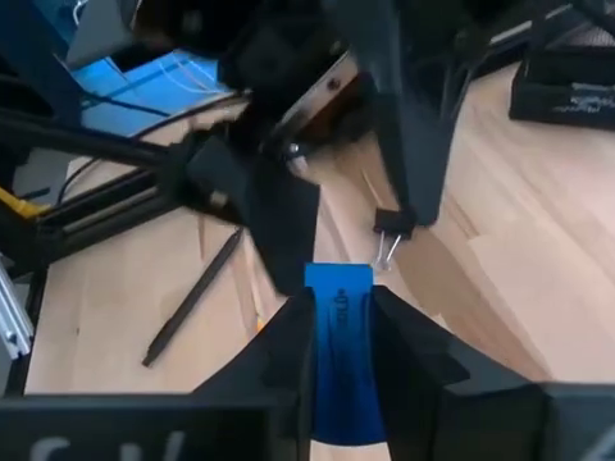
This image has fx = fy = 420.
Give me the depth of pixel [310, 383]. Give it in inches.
I'd say 3.3 inches.
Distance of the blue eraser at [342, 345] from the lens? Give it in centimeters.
The camera is 9.6 centimeters from the blue eraser at [342, 345].
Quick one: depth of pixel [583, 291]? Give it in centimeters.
Maybe 27.1 centimeters.
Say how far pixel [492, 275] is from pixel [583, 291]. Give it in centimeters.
My estimate is 5.5 centimeters.
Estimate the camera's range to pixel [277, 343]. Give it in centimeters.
I'd estimate 7.3 centimeters.
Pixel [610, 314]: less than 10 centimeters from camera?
No.
